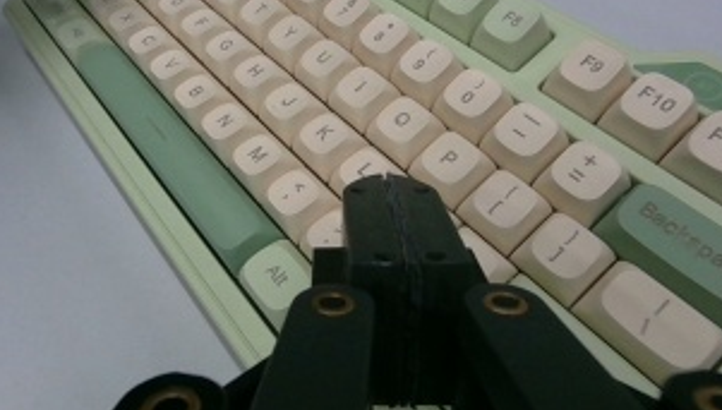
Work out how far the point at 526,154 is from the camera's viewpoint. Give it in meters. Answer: 0.138
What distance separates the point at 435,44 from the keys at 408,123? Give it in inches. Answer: 1.1
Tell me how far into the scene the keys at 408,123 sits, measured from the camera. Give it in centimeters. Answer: 15.2
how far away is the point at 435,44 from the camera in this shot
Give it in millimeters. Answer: 160
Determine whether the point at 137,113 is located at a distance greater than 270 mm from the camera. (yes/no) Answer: no
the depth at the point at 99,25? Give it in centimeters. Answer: 20.8
